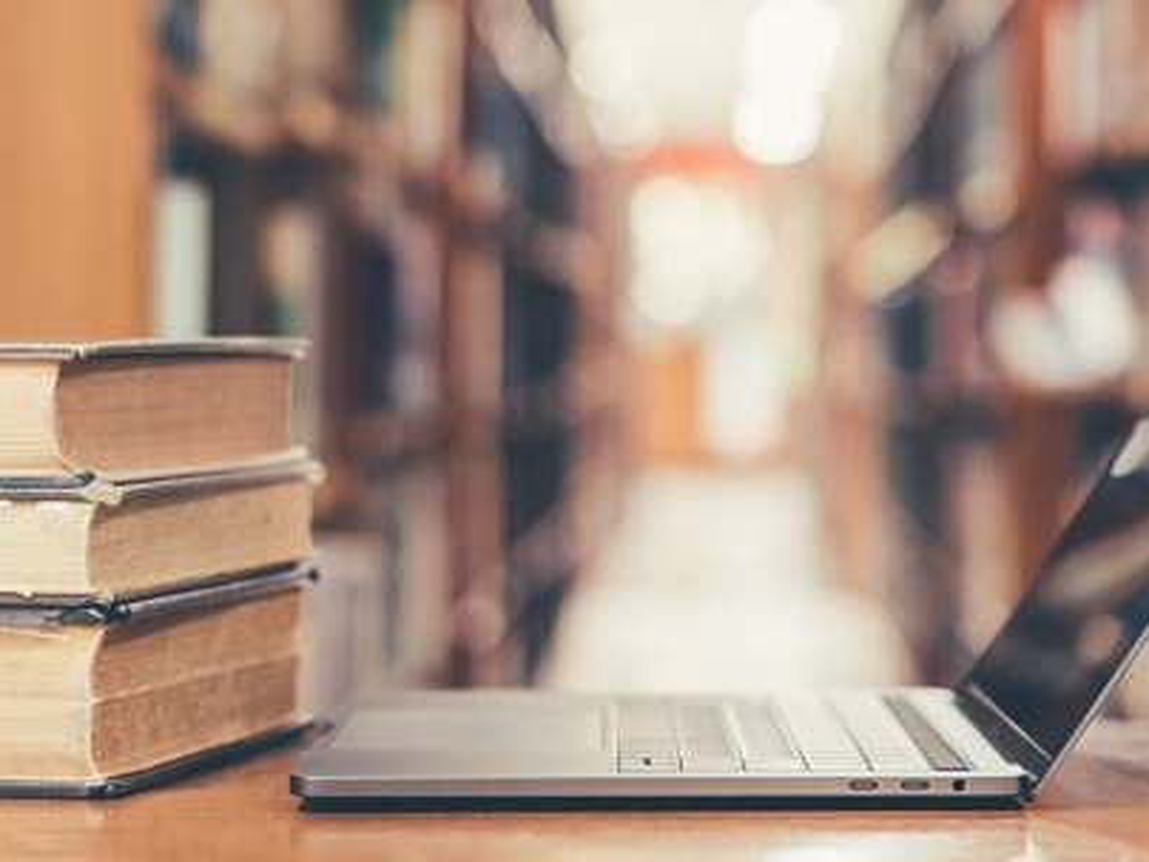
Q: What's the distance to the laptop hinge from the camera position? Give it in cm. Digits only.
A: 84.9
